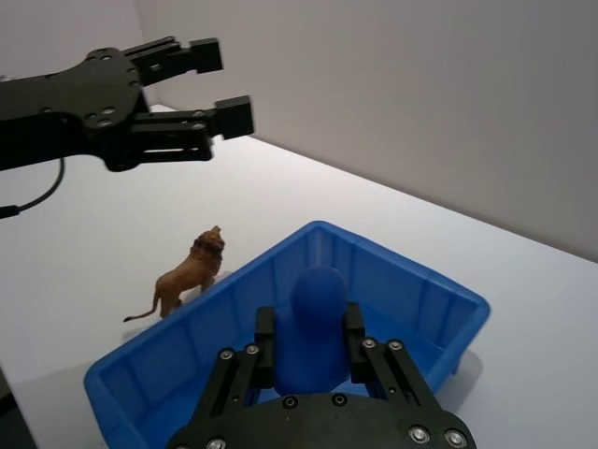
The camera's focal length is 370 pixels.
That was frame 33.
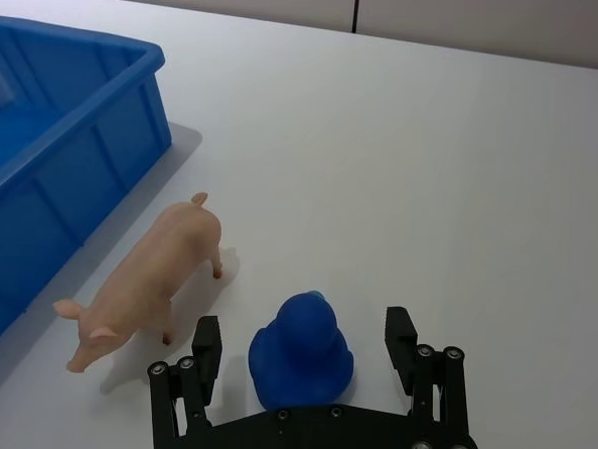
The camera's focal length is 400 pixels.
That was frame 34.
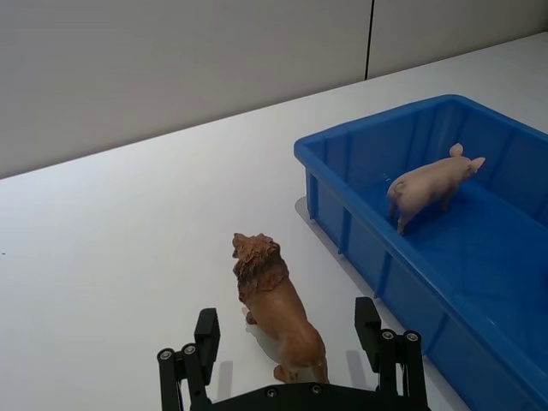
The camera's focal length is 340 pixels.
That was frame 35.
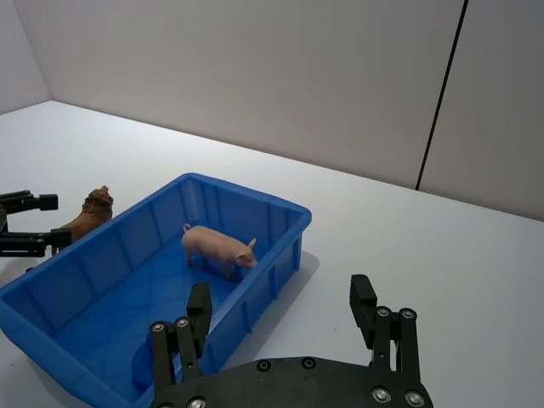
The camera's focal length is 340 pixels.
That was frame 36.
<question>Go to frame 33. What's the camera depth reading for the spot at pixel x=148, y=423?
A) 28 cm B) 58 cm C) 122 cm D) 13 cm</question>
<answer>A)</answer>
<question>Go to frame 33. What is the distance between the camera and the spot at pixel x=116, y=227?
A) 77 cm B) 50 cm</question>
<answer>B)</answer>
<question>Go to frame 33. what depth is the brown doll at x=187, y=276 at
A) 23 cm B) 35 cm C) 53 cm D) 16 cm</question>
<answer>B)</answer>
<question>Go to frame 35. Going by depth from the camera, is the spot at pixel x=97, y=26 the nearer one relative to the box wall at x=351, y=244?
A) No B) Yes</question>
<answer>A)</answer>
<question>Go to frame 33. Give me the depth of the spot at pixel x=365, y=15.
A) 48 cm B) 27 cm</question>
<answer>A)</answer>
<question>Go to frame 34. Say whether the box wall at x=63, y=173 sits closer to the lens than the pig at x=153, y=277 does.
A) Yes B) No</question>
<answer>B)</answer>
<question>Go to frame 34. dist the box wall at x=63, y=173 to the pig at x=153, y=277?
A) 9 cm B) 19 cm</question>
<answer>A)</answer>
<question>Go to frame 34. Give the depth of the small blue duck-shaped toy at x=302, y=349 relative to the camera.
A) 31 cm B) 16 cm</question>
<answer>B)</answer>
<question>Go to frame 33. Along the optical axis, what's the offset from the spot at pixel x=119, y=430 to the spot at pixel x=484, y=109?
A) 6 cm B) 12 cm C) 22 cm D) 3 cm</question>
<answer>C)</answer>
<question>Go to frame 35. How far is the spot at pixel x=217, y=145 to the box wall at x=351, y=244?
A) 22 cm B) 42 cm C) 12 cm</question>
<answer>A)</answer>
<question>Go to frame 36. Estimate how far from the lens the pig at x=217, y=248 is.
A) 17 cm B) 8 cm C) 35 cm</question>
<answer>C)</answer>
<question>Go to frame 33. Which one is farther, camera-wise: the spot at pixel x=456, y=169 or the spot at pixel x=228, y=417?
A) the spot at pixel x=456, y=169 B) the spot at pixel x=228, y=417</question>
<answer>A)</answer>
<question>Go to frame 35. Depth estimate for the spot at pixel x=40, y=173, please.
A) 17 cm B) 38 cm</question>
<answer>B)</answer>
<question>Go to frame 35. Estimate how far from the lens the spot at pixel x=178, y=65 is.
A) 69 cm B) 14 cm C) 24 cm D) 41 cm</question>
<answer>D)</answer>
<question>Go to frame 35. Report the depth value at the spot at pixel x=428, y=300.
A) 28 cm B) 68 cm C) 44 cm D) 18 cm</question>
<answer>D)</answer>
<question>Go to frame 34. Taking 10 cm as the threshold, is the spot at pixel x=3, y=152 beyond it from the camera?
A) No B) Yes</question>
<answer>B)</answer>
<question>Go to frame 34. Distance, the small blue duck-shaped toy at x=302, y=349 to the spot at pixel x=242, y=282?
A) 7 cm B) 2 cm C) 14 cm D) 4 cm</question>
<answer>A)</answer>
